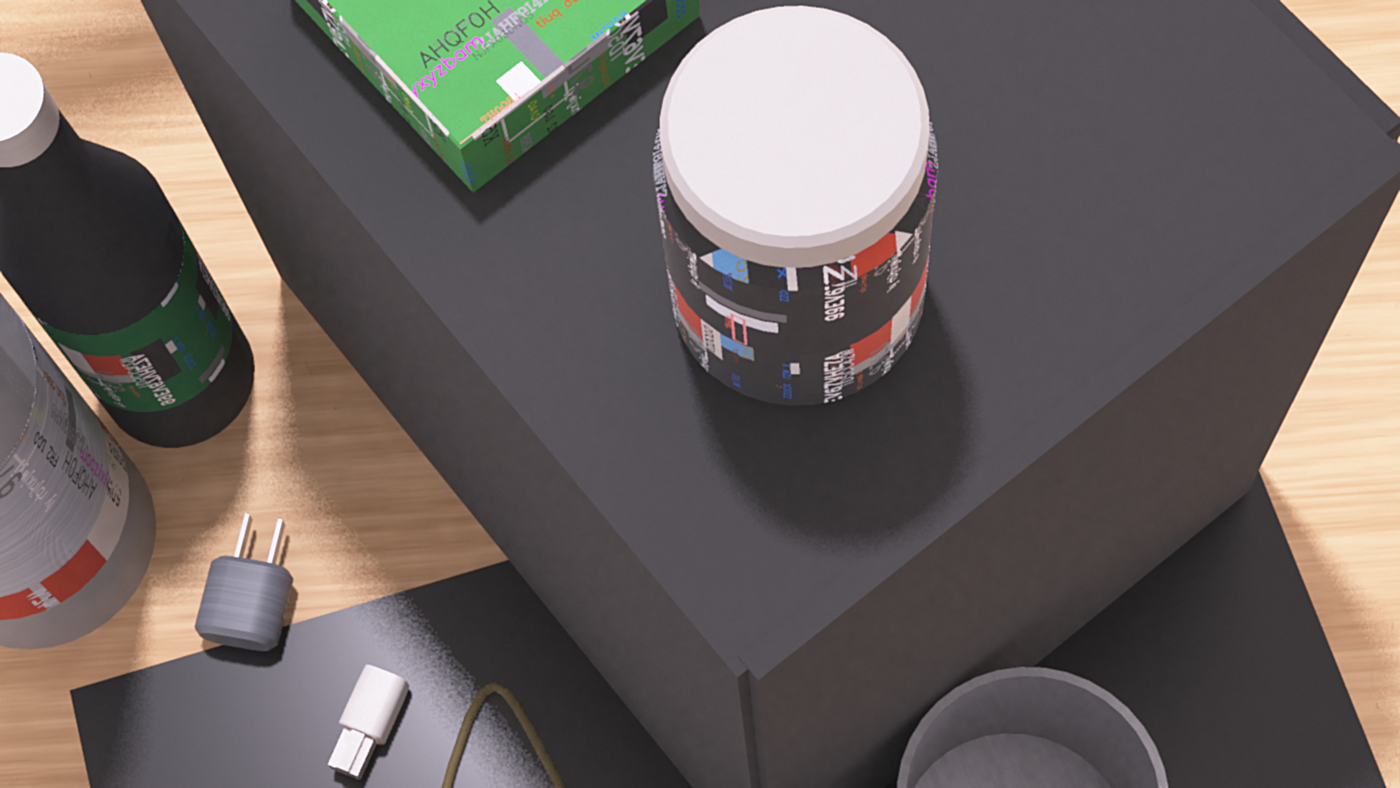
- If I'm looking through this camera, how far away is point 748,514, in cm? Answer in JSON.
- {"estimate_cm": 64.3}
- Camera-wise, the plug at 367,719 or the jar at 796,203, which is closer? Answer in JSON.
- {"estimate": "jar"}
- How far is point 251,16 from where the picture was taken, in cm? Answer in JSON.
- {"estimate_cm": 70.2}
